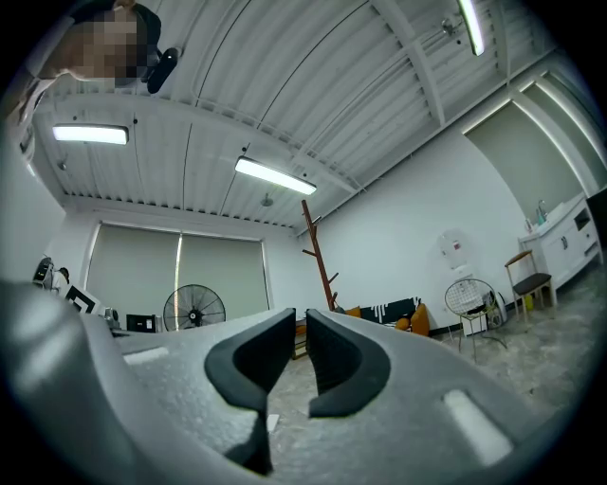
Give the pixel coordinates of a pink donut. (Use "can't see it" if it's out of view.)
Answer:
can't see it
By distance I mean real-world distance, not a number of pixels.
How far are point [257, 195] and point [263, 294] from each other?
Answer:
1.96 m
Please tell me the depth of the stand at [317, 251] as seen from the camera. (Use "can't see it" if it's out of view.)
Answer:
0.84 m
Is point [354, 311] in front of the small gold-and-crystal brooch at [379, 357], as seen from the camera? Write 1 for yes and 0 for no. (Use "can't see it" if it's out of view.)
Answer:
can't see it
